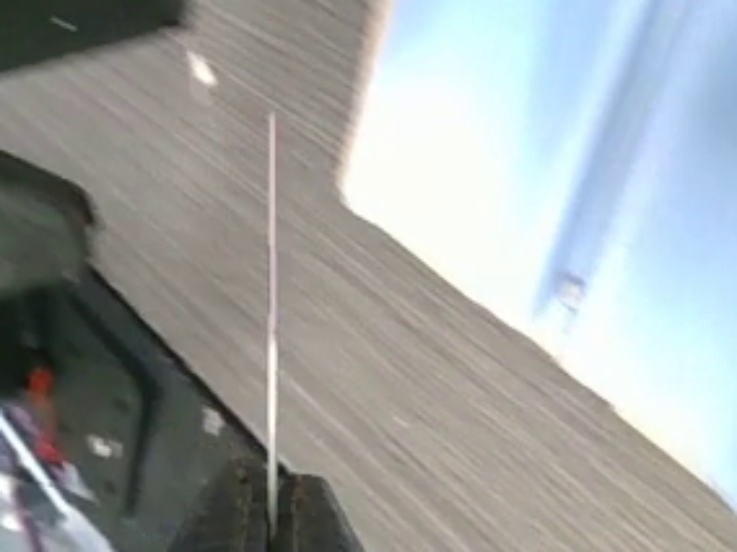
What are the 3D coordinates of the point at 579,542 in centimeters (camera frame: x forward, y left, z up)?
(26.2, -4.9, -6.3)

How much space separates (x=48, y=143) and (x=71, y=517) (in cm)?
16.1

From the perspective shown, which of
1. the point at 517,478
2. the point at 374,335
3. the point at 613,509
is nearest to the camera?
the point at 613,509

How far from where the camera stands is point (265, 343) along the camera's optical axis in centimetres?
35.1

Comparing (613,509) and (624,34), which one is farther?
(613,509)

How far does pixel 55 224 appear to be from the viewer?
157 mm

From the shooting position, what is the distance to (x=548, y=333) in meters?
0.255

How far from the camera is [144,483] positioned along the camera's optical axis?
0.424 meters

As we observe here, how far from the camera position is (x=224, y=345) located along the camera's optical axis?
0.372 m

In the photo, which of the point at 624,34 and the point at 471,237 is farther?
the point at 471,237

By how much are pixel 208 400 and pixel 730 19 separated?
0.763 ft

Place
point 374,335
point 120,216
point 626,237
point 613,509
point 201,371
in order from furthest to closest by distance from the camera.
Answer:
point 120,216 > point 201,371 > point 374,335 > point 613,509 > point 626,237

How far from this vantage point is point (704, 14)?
21.3 centimetres

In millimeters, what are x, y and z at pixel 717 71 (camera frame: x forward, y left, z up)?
(211, -63, 37)

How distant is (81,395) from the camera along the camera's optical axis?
44.0cm

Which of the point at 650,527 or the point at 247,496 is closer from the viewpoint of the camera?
the point at 247,496

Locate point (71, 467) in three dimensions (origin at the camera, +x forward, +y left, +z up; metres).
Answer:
(0.464, 0.126, -0.081)

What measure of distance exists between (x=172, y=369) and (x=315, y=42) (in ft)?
0.466

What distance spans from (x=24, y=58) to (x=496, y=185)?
10.6 centimetres

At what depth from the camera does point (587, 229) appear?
0.245m

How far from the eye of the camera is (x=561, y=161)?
246mm

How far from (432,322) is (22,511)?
1.042 ft

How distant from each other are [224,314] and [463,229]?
0.127 m
